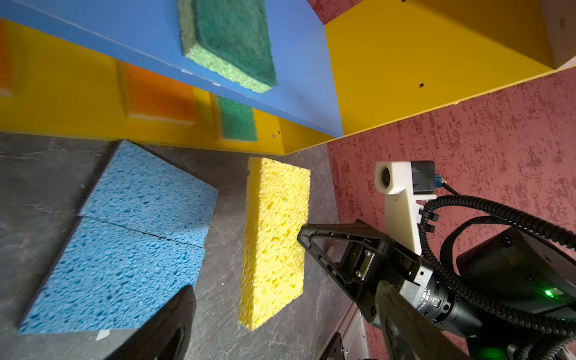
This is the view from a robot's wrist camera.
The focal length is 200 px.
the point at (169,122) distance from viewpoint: 24.0 centimetres
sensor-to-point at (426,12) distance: 29.6 centimetres
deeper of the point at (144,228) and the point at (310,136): the point at (310,136)
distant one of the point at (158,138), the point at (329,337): the point at (329,337)
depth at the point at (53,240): 16.2 centimetres
